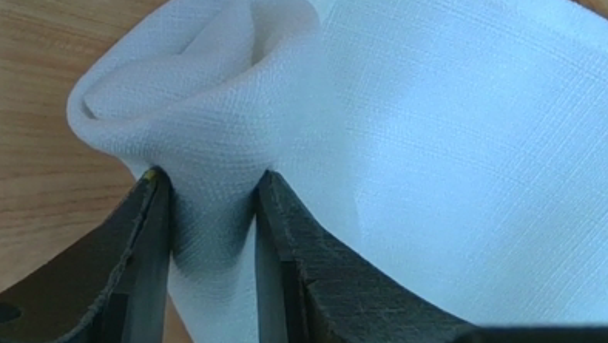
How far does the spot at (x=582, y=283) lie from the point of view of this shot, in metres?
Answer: Looks like 0.23 metres.
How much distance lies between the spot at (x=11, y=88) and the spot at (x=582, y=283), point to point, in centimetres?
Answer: Best guess: 19 centimetres.
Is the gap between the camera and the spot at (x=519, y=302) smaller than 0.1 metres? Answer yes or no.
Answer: no
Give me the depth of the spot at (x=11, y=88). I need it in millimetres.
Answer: I'd estimate 140 millimetres.
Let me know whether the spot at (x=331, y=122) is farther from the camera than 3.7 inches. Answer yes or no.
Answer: yes
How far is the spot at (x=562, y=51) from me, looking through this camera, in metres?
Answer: I'd estimate 0.19 metres.
